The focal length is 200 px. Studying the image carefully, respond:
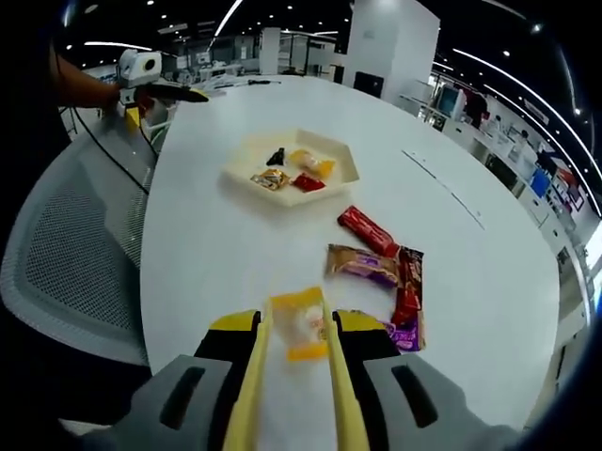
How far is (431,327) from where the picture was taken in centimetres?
16.3

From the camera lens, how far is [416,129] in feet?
2.188

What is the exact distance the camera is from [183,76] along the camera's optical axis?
4011 millimetres

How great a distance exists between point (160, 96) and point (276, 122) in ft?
1.020

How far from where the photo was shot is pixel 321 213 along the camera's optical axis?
262mm

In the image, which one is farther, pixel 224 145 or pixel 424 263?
pixel 224 145

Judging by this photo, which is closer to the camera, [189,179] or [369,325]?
[369,325]

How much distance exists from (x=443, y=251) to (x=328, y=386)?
0.241m

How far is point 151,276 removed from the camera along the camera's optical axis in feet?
0.576

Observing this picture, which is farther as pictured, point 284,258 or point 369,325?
point 284,258

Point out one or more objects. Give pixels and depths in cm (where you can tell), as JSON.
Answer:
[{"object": "brown-purple wrapper", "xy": [362, 265], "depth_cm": 19.2}, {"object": "red bar", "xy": [368, 229], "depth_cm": 23.3}, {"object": "tray", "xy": [246, 173]}, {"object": "grey mesh chair", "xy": [75, 254]}, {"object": "yellow packet", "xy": [301, 324]}]

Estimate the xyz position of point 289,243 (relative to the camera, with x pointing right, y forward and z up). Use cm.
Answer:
(-1.1, 22.6, -2.0)

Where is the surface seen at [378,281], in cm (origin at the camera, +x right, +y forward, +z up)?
(8.7, 19.9, -6.0)

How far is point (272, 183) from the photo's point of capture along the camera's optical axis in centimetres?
27.6

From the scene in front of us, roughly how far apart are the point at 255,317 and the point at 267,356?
0.273 ft

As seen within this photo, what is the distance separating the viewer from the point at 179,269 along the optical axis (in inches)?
7.39

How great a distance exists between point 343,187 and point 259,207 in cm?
11.7

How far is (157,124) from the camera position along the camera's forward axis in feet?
3.381
